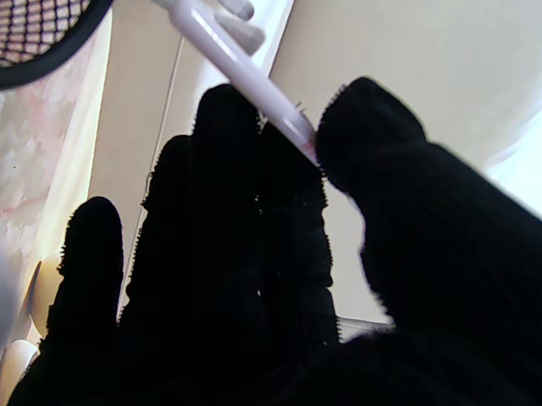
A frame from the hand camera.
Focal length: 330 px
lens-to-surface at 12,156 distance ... 0.225m
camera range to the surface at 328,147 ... 0.078m
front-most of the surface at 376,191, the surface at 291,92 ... the surface at 376,191
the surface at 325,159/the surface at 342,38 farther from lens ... the surface at 342,38
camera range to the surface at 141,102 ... 0.254m
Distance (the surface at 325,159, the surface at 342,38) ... 0.236m
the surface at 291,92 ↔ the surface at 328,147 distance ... 0.219m
